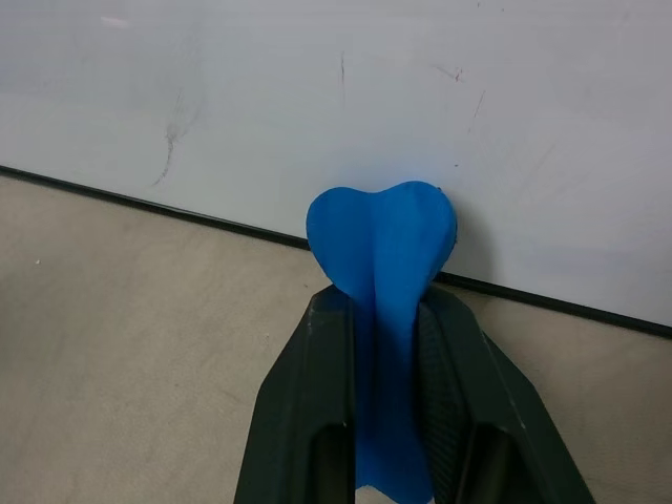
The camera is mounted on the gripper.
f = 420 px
Let me know the depth of the eraser at (383, 253). Roughly is fine. ~9 cm
Say the depth of the point at (83, 332). Roughly is fine. ~13 cm
What distance is the point at (639, 455) from the camera at? Roughly is fine. ~9 cm
